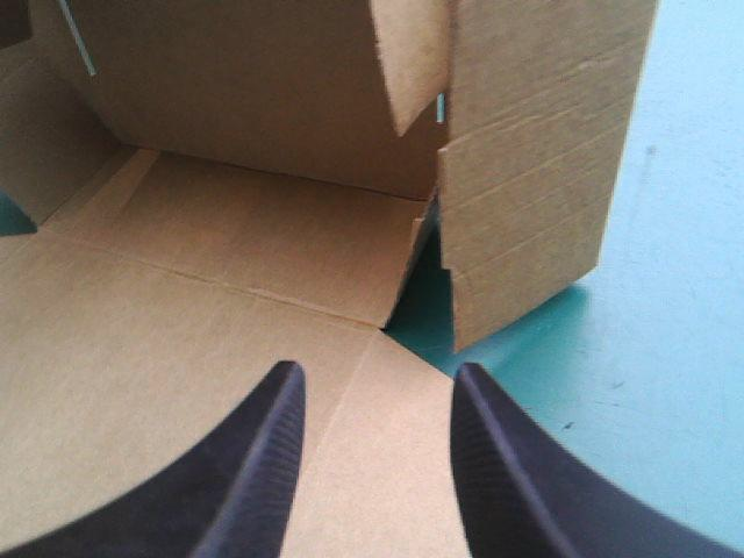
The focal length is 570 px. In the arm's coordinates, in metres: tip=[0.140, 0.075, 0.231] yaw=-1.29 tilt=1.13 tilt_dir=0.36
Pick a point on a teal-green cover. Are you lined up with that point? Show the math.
Teal-green cover: at (674, 292)
Where the gripper would land if lowered straight down: below the image
Error right in the image ≈ 0.141 m
Error up in the image ≈ 0.142 m
Image right, in the arm's axes = (cos(yaw), sin(yaw)) = (cos(-1.29), sin(-1.29)) = (0.277, -0.961)
Image up, in the arm's axes = (-sin(yaw), cos(yaw)) = (0.961, 0.277)
Move = error right * image right + error up * image up = 0.141 * (0.277, -0.961) + 0.142 * (0.961, 0.277) = (0.176, -0.096) m
Target = tip + move = (0.140, 0.075) + (0.176, -0.096) = (0.316, -0.021) m
Distance to move = sqrt(0.176^2 + (-0.096)^2) = 0.200 m
Lined up (within 0.02 m)? 0.200 >= 0.02, so no
